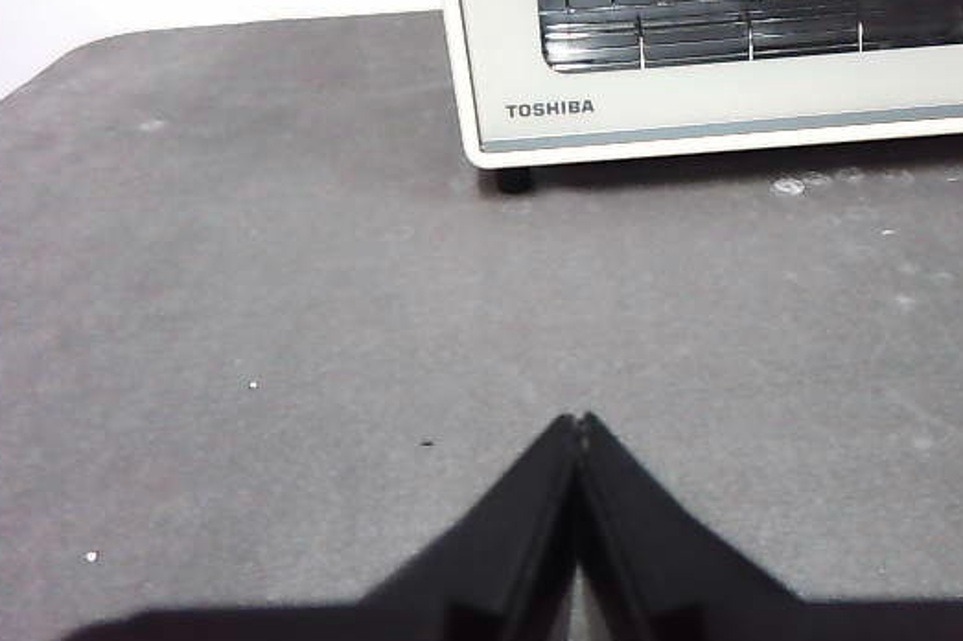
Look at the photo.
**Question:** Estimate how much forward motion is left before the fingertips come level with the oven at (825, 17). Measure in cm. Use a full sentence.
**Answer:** Ignoring sideways offset, the oven at (825, 17) is ahead of the fingertips along the tool axis by 29.0 cm.

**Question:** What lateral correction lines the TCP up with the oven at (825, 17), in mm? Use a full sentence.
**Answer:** The lateral shift required before the jaws line up with the oven at (825, 17) is 112 mm right.

